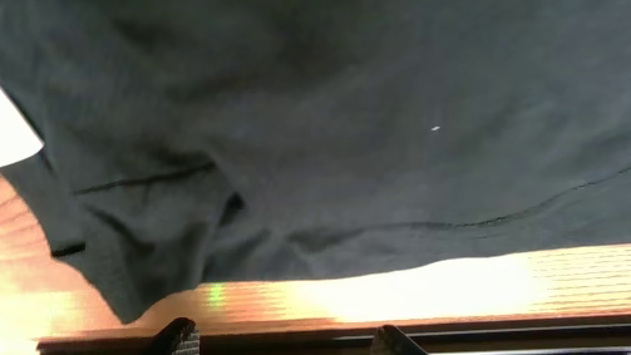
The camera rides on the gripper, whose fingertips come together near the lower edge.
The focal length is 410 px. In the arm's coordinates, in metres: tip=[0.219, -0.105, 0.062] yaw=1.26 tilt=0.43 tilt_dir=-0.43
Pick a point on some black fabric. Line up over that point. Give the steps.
Black fabric: at (349, 173)
Going straight down, the gripper lands at: (297, 135)
Gap right in the image ~ 0.020 m
Gap up in the image ~ -0.014 m
Image right, in the arm's axes = (cos(yaw), sin(yaw)) = (cos(1.26), sin(1.26)) = (0.306, 0.952)
Image up, in the arm's axes = (-sin(yaw), cos(yaw)) = (-0.952, 0.306)
Move = gap right * image right + gap up * image up = 0.020 * (0.306, 0.952) + (-0.014) * (-0.952, 0.306) = (0.019, 0.015) m
Target = tip + move = (0.219, -0.105) + (0.019, 0.015) = (0.238, -0.090) m
Length of the move = sqrt(0.019**2 + 0.015**2) = 0.024 m
Lined up before moving (within 0.02 m)? 0.024 >= 0.02, so no
